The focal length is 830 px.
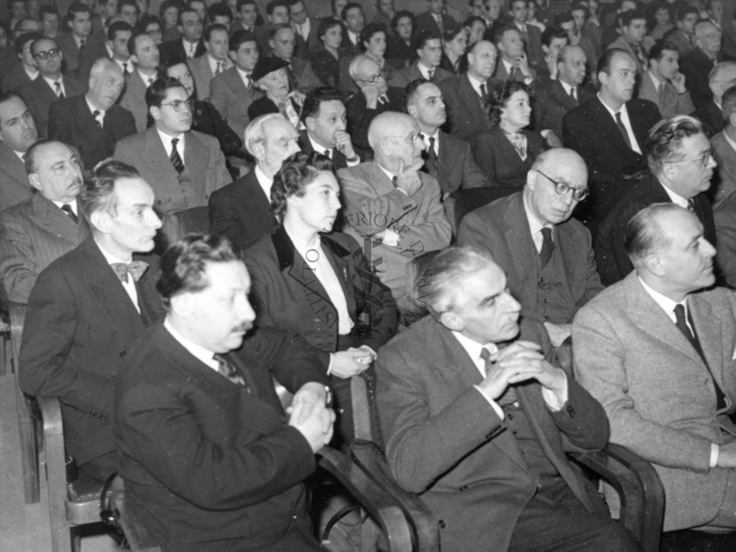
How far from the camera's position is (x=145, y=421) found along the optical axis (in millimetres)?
1855

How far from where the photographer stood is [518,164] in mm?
5196

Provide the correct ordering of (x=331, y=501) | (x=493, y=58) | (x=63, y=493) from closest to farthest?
(x=63, y=493) < (x=331, y=501) < (x=493, y=58)

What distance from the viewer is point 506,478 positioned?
2.25 meters

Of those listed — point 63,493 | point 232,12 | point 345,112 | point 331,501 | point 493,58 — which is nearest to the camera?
point 63,493

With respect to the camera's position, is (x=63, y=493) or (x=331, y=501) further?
(x=331, y=501)

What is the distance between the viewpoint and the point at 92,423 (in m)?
2.61

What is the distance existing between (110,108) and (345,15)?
12.6 ft

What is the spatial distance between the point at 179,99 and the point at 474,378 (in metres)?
3.27

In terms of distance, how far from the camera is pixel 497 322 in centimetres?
226

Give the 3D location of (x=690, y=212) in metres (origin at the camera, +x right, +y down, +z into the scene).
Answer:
(1.06, -0.21, 2.70)

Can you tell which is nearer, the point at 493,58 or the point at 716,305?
the point at 716,305

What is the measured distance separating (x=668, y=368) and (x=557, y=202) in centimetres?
111

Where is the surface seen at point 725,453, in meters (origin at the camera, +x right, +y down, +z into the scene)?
(1.05, 0.52, 2.42)

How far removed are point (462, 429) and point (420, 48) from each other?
6076mm

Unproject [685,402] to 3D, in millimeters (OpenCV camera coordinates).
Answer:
(967, 387, 2517)

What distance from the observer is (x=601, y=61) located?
5.81 metres

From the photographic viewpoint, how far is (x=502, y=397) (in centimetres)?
238

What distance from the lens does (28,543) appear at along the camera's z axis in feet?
9.84

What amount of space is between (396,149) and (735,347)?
75.7 inches

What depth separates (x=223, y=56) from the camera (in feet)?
24.8

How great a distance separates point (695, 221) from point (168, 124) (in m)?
3.26

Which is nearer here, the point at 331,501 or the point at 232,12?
the point at 331,501
